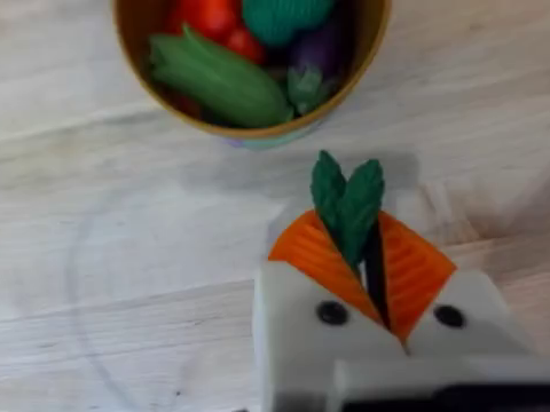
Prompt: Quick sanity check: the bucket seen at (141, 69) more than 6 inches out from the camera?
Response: yes

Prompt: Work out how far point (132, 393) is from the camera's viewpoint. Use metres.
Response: 0.311 metres

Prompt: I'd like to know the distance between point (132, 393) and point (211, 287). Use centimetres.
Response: 10.2 centimetres

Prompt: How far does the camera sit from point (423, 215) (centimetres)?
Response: 30.4 centimetres

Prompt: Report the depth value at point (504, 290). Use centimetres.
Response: 30.2 centimetres

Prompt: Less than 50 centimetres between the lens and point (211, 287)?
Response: yes

